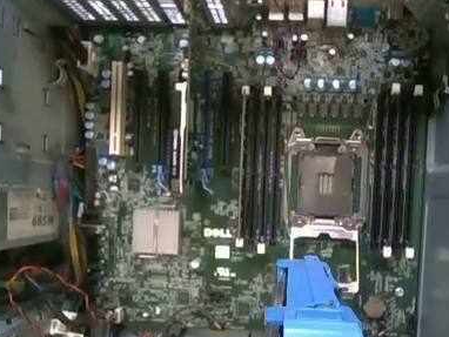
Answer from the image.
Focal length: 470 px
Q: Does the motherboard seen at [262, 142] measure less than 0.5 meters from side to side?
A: yes
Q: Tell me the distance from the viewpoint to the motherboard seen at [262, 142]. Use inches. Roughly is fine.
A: ~17 inches
